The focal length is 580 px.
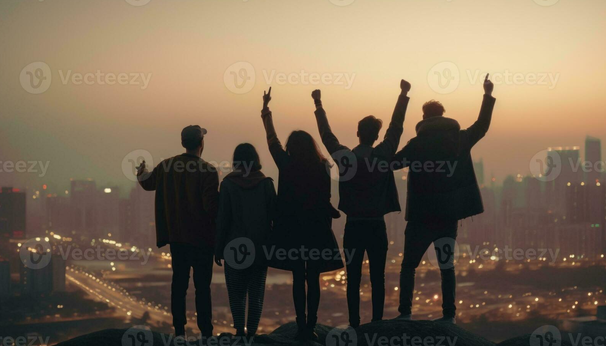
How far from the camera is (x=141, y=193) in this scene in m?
54.3

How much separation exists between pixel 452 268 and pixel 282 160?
7.34ft

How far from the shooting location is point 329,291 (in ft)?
199

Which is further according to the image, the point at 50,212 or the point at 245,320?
the point at 50,212

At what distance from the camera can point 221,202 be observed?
19.8 ft

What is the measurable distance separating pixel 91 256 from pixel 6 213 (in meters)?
75.0

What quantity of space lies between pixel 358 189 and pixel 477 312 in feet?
152

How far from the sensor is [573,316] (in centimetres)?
5985

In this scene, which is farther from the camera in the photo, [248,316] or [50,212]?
[50,212]

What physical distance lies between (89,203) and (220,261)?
70303 mm

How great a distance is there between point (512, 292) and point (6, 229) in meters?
65.6

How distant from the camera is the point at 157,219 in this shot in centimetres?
643

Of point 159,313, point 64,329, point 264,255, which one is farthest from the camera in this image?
point 159,313

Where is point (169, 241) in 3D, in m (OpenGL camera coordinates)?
(-1.45, -0.74, -6.37)

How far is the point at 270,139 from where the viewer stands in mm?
6252

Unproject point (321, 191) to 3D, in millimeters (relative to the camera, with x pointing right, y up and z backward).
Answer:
(187, -184, -5903)

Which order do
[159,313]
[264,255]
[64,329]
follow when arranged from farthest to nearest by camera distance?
[159,313] > [64,329] > [264,255]

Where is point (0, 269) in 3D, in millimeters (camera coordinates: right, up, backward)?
(-30478, -9722, -59300)

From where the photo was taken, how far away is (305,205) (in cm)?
590

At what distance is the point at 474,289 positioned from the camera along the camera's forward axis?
62596 mm

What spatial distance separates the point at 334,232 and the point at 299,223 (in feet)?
1.70

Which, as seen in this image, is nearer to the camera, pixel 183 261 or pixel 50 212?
pixel 183 261

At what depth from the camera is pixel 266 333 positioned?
21.7 feet
